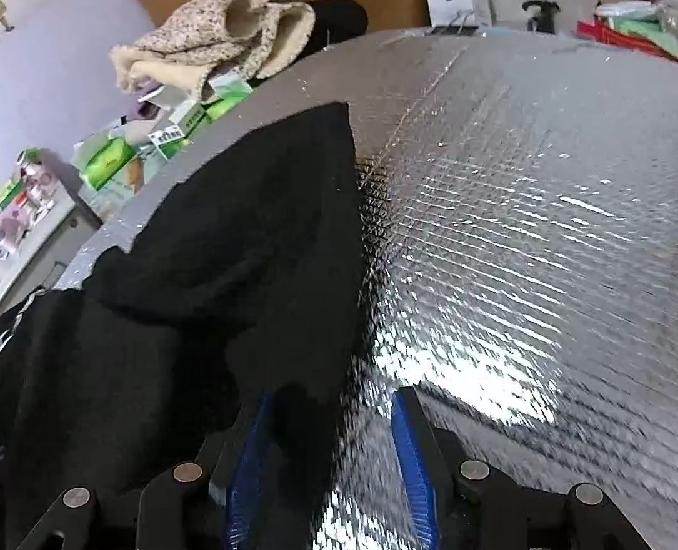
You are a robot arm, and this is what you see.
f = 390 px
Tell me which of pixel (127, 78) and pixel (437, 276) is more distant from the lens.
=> Pixel (127, 78)
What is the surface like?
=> It is a shiny silver, foil-like covering with a textured pattern.
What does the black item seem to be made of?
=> Soft fabric
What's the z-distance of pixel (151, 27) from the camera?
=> 111.8 cm
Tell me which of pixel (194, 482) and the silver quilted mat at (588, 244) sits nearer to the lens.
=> Pixel (194, 482)
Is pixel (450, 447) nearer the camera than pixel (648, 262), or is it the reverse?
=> Pixel (450, 447)
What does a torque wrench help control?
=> How tightly a bolt is turned
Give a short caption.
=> A gripper with blue-lined fingers reaches toward a piece of black fabric on a shiny surface.
